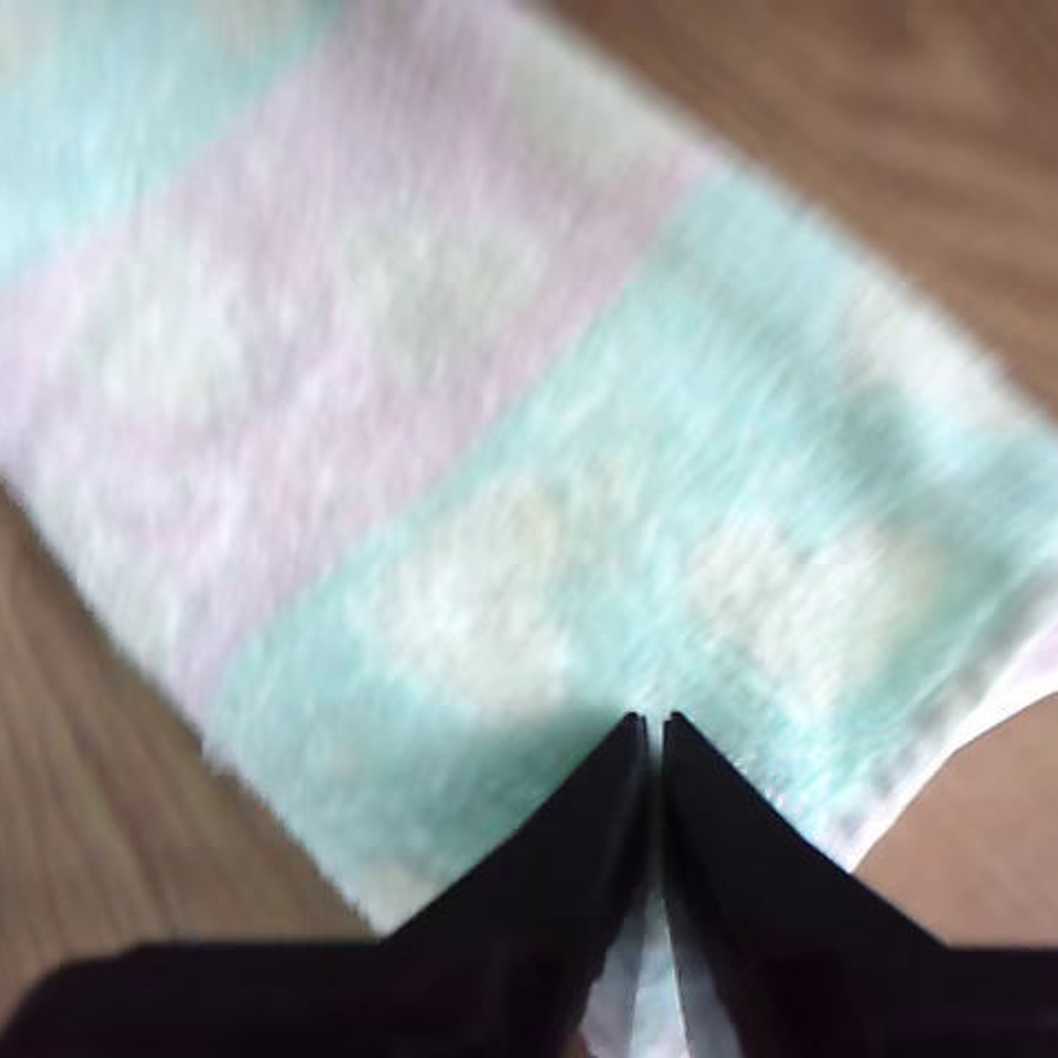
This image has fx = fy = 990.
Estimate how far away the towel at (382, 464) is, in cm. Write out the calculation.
Real size ≈ 12.9 cm
Edges: (165, 690), (700, 134)
Apparent size = √((700 - 165)² + (690 - 134)²) = 772 px
Depth = focal length · real size / apparent size = 990 · 12.9 / 772 = 16.5 cm
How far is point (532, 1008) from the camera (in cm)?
6.2
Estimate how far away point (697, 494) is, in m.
0.153
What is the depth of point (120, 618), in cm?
16.1
